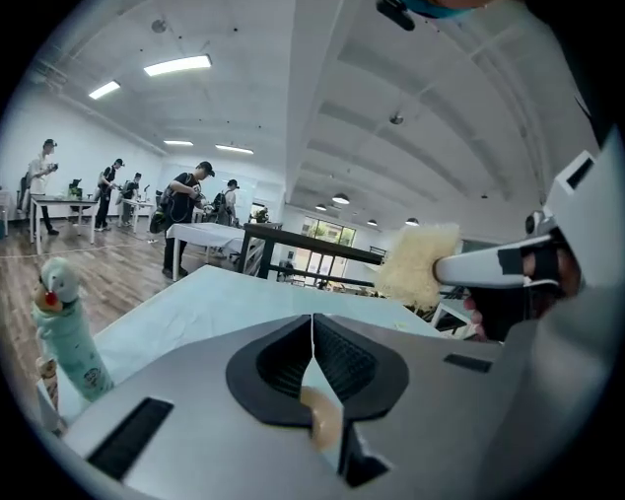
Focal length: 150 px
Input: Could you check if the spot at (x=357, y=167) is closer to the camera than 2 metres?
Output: No.
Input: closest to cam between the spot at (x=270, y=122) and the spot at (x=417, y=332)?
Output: The spot at (x=417, y=332) is the nearer one.
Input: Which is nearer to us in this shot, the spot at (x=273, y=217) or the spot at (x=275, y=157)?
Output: The spot at (x=275, y=157) is the nearer one.
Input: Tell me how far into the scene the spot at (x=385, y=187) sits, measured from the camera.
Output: Around 4.88 metres.
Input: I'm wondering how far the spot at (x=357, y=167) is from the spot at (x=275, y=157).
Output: They're about 2.64 metres apart.
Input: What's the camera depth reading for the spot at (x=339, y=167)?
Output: Depth: 4.43 metres.
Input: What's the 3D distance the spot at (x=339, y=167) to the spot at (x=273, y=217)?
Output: Best guess: 2.81 metres.
